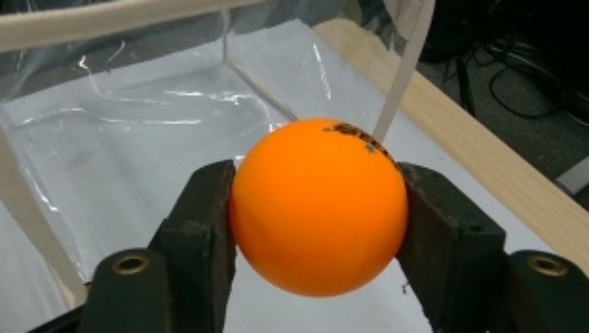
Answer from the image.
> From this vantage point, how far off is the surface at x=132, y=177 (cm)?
It's roughly 34.2 centimeters from the lens.
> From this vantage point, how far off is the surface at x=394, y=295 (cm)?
It's roughly 31.7 centimeters from the lens.
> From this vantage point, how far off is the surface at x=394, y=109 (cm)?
It's roughly 30.3 centimeters from the lens.
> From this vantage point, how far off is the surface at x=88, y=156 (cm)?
It's roughly 34.8 centimeters from the lens.
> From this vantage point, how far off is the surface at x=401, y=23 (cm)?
It's roughly 26.9 centimeters from the lens.
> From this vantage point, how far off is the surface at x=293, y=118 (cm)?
It's roughly 41.1 centimeters from the lens.
